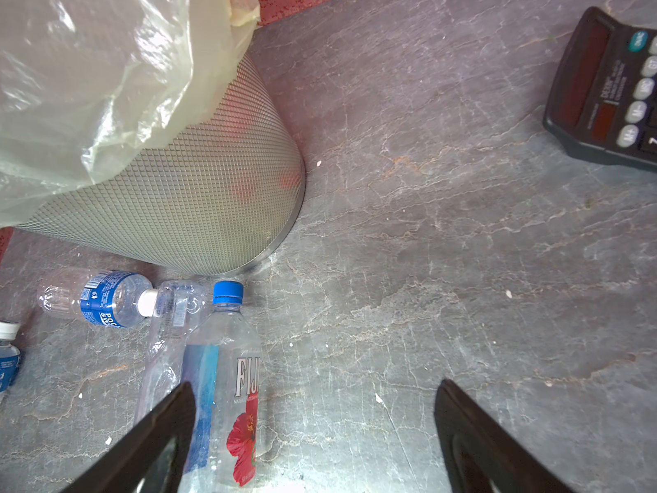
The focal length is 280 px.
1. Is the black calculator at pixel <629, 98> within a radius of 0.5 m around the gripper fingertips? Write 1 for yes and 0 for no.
1
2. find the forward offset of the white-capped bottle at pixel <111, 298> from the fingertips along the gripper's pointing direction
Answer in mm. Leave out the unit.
193
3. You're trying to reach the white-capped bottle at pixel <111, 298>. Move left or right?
left
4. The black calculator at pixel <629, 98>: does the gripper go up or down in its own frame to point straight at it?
up
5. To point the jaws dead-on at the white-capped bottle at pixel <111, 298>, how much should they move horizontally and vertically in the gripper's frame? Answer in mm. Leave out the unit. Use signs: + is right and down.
(-232, 109)
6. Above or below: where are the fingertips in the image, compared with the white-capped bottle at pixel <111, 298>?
below
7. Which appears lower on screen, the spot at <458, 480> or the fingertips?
the spot at <458, 480>
